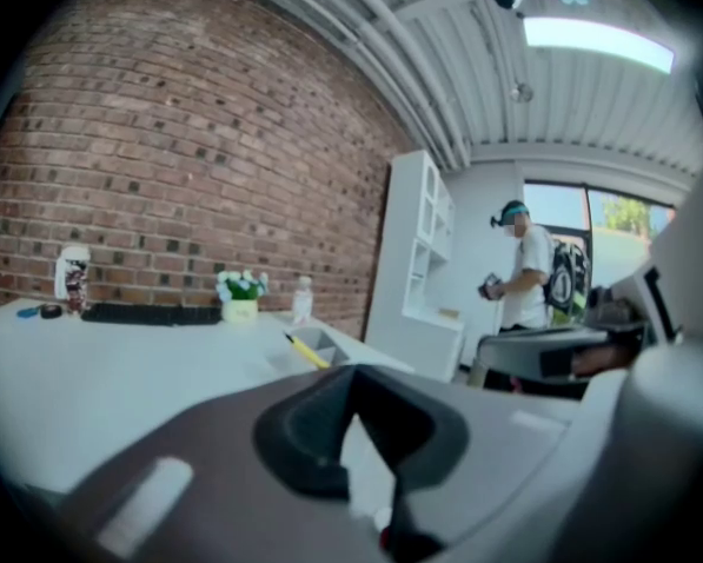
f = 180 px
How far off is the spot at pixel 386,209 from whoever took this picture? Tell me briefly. Roughly 128.1 centimeters.
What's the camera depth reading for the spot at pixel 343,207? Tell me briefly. 96.7 centimeters or so.
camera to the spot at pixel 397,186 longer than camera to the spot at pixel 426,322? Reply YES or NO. YES
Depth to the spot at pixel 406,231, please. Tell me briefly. The spot at pixel 406,231 sits about 106.9 centimeters away.
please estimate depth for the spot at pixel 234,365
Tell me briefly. 31.1 centimeters from the camera.
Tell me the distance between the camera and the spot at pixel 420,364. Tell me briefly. That's 94.2 centimeters.
